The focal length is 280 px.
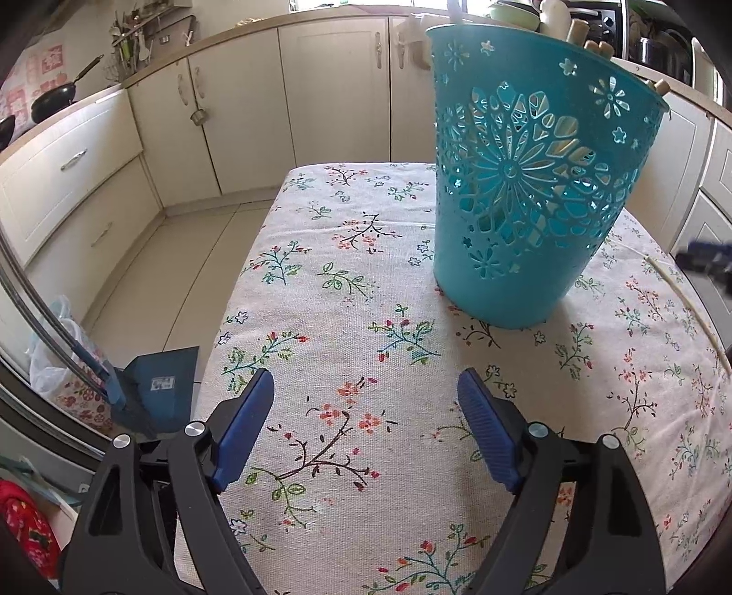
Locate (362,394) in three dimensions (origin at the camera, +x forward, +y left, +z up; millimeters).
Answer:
(140, 1, -50)

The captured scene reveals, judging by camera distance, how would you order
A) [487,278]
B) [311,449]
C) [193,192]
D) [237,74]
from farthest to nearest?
[193,192], [237,74], [487,278], [311,449]

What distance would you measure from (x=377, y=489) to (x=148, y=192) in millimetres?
1469

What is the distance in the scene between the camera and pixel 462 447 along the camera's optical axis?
4.64 inches

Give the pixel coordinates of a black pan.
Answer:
(55, 99)

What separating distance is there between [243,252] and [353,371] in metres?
0.906

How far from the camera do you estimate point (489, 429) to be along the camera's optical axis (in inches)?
3.15

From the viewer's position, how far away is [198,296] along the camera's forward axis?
0.795 m

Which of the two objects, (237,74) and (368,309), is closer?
(368,309)

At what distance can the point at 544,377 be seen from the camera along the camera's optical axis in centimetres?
13.9

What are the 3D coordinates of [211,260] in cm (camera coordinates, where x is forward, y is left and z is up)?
(90.7, 55.3, 13.5)

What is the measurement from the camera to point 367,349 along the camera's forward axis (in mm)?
158

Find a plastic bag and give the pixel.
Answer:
(51, 357)

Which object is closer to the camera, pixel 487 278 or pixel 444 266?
pixel 487 278

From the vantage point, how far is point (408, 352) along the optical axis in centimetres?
15.7

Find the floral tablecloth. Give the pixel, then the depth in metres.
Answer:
(357, 321), 0.172 metres

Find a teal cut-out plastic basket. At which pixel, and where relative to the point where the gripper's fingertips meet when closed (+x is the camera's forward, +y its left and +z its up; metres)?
[526,183], offset (-0.036, -0.067, 0.081)

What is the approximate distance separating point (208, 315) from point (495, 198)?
824 millimetres

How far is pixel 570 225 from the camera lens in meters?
0.097

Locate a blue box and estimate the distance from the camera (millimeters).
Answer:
(160, 380), 575 millimeters

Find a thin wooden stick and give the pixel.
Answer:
[691,307]

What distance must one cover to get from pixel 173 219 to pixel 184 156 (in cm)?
36.6

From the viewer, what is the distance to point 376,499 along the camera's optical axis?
10.3 centimetres
